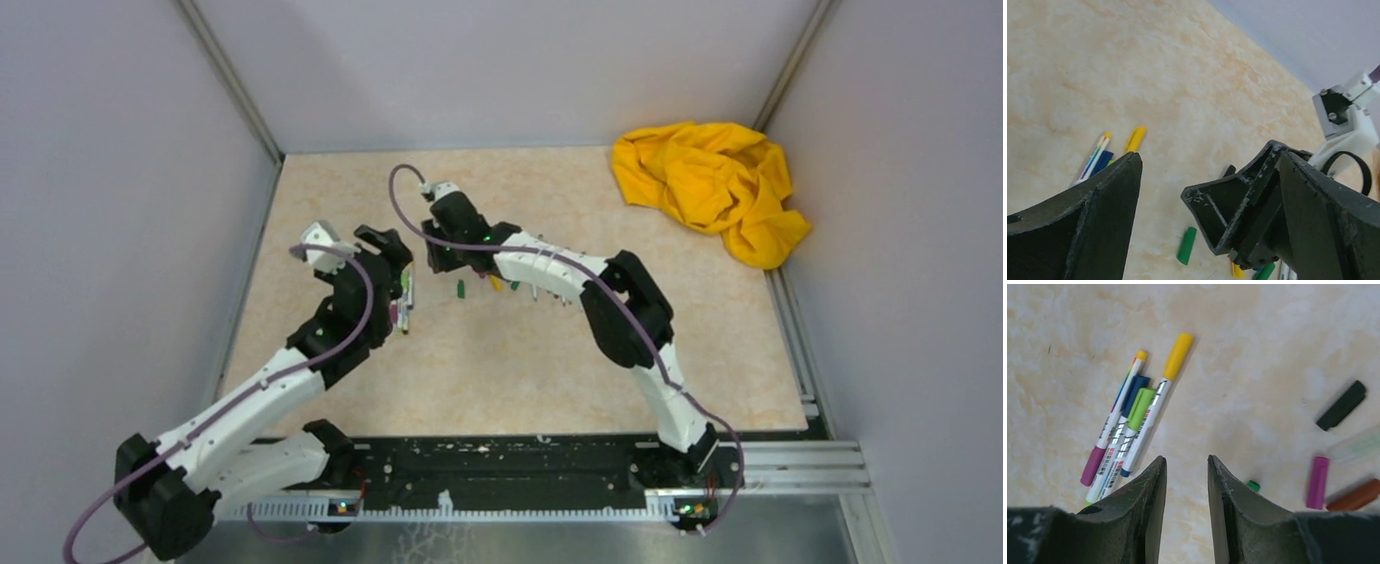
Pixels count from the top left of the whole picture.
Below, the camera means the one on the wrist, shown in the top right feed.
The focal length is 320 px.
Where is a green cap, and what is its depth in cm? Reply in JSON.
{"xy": [1187, 245], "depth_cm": 36.9}
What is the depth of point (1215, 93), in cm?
50.4
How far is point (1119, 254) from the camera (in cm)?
11.4
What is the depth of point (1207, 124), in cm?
46.8
